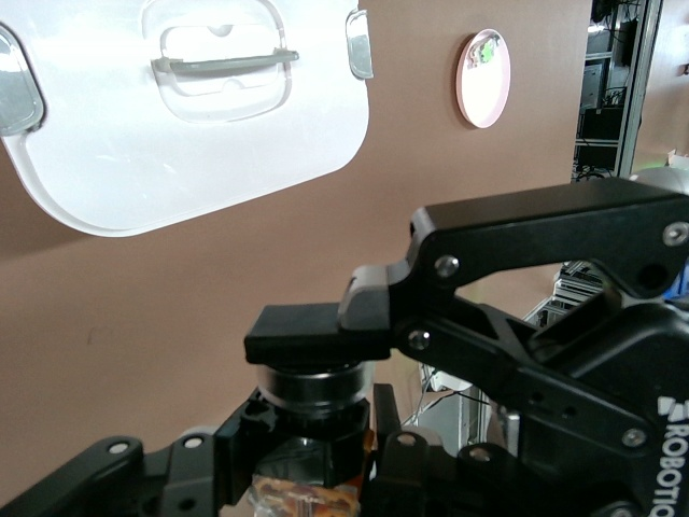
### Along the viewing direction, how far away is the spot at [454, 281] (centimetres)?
About 8.8 centimeters from the camera.

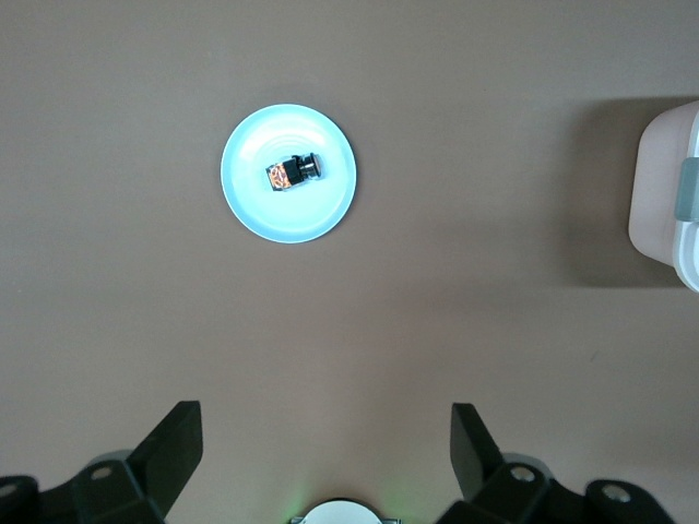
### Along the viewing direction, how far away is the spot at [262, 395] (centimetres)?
About 67.1 centimeters from the camera.

